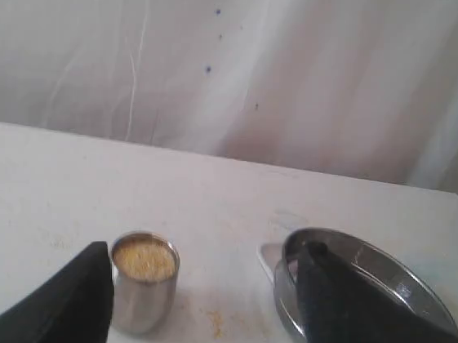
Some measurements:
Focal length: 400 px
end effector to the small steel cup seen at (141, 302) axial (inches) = 8
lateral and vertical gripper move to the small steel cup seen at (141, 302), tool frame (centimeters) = left by 5; down by 17
